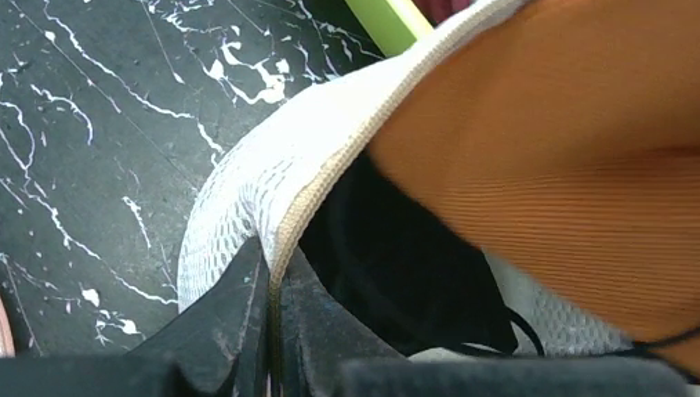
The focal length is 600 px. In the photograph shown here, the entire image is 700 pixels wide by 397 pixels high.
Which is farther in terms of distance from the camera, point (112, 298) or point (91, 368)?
point (112, 298)

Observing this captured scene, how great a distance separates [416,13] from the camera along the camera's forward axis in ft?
0.78

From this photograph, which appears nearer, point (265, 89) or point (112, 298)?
point (112, 298)

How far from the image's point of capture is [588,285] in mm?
146

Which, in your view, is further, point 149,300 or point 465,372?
point 149,300

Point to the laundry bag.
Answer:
(249, 173)

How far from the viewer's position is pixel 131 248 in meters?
0.27

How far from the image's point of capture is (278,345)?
83mm

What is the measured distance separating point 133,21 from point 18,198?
4.03 inches

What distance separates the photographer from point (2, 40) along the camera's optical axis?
0.27 metres

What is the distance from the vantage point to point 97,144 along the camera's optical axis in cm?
27.2

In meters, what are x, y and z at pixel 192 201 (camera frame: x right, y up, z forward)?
(-0.076, -0.001, 0.281)

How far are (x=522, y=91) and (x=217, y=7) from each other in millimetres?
208

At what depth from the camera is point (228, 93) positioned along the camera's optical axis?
11.55 inches

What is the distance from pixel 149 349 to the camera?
81 millimetres

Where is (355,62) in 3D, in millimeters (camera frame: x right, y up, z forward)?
(2, 71, 314)

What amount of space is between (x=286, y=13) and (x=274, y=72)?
0.111ft

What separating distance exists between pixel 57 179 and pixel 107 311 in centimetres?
6.6
